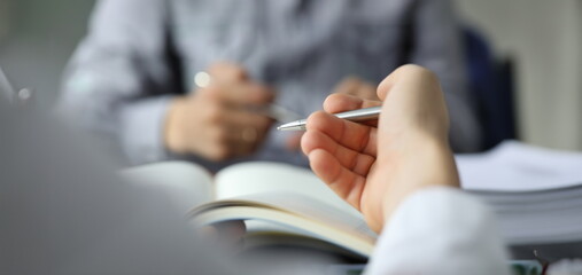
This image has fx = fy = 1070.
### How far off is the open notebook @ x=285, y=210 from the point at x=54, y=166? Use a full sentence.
From the point at x=54, y=166 to the open notebook @ x=285, y=210 it is 20.0 centimetres.

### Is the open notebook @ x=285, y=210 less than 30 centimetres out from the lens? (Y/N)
N

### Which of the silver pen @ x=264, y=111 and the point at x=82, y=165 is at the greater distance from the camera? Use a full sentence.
Of the silver pen @ x=264, y=111 and the point at x=82, y=165, the one farther from the camera is the silver pen @ x=264, y=111.

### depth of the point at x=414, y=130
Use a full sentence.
The point at x=414, y=130 sits 70.2 centimetres from the camera.

